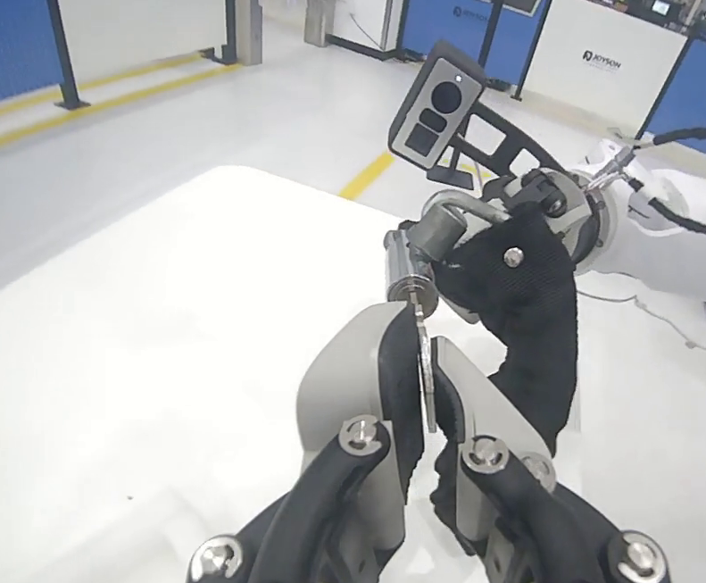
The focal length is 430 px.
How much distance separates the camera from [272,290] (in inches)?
19.83

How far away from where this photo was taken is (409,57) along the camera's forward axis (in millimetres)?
3983

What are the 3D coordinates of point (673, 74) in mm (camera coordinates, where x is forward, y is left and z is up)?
(2998, -2426, 1695)

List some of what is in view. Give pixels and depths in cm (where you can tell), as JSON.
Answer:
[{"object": "lock", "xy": [439, 229], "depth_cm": 17.6}, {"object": "keyhole", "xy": [409, 286], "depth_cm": 15.3}, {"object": "key", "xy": [424, 334]}]

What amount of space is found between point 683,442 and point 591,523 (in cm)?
169.0

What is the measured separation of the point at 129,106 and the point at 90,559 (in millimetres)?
2994

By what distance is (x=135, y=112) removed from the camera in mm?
2692

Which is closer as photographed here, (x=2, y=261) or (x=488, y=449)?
(x=488, y=449)

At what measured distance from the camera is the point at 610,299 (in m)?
1.863

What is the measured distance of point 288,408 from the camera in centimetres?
38.4

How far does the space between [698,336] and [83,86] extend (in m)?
3.677

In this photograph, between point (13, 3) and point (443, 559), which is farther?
point (13, 3)

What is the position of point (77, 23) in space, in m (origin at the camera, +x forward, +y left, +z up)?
(2.571, 1.485, 1.443)

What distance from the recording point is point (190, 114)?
275.9 centimetres

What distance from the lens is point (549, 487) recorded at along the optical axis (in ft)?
0.253

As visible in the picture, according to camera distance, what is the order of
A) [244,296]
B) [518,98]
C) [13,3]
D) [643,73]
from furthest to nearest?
[518,98]
[643,73]
[13,3]
[244,296]

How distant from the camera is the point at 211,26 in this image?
324.2 cm

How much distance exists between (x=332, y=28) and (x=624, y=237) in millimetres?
4405
